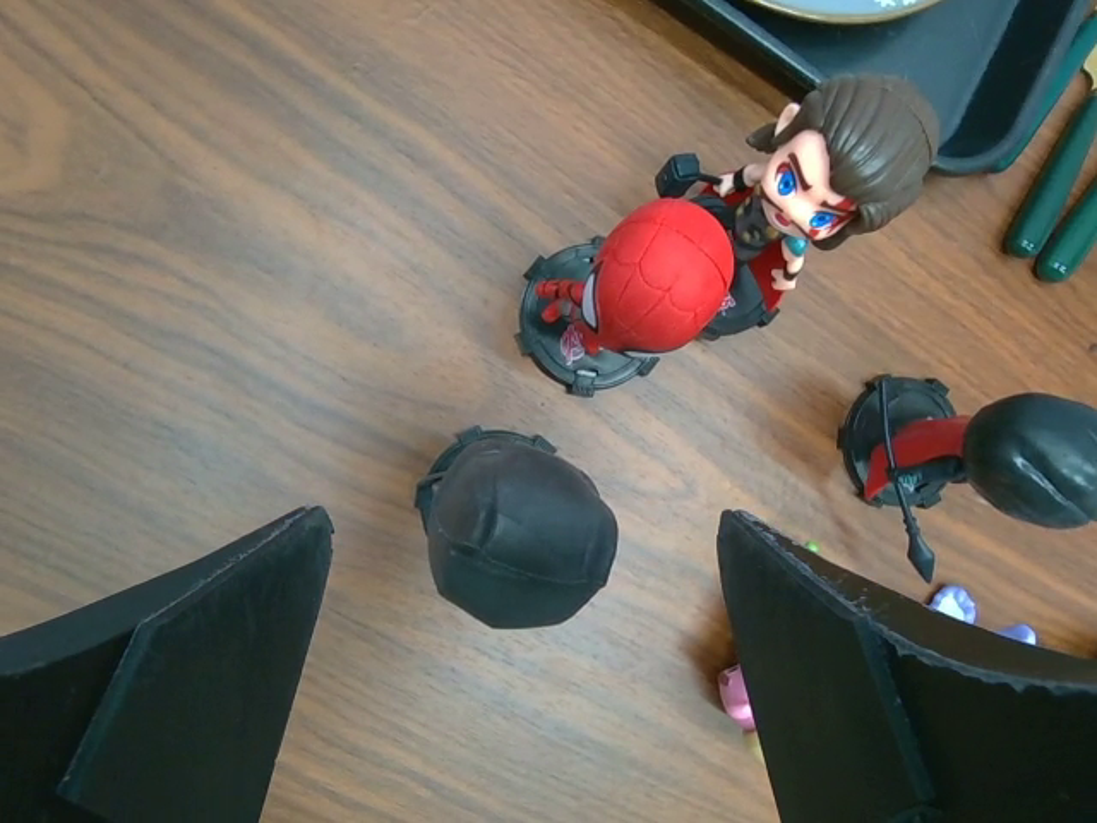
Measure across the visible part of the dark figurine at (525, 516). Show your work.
Physical size ≈ 4.4 cm
Edges: (445, 597), (574, 468)
Size in the image = √((574 - 445)² + (597 - 468)²) = 182 px
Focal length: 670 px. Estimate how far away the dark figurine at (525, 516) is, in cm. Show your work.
Depth = focal length · physical size / size in the image = 670 · 4.4 / 182 = 16.2 cm
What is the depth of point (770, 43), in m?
0.237
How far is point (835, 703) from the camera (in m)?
0.089
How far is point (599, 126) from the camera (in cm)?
25.1
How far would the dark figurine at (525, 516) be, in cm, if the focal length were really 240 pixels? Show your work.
Depth = focal length · physical size / size in the image = 240 · 4.4 / 182 = 5.8 cm
